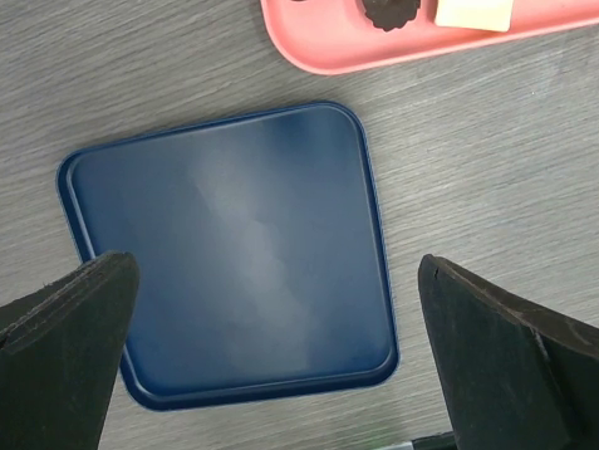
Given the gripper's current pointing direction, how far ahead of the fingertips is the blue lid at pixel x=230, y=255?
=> 3.6 in along the approach axis.
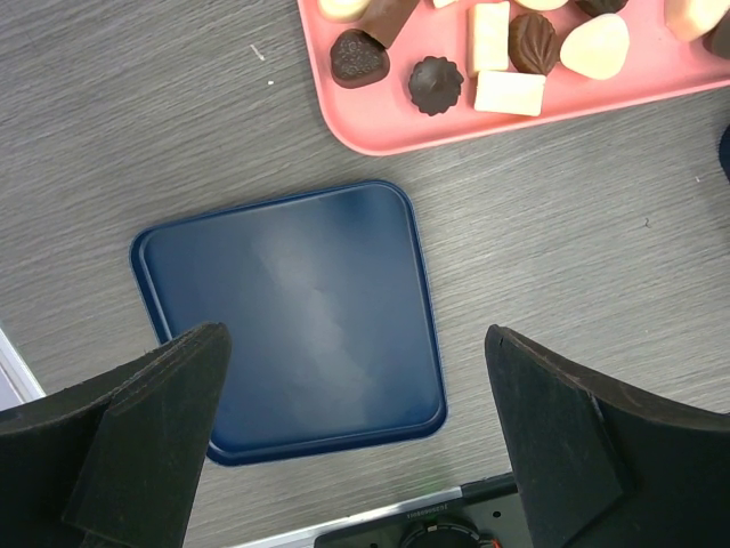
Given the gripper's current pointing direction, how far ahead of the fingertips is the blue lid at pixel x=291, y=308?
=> 3.8 in along the approach axis.
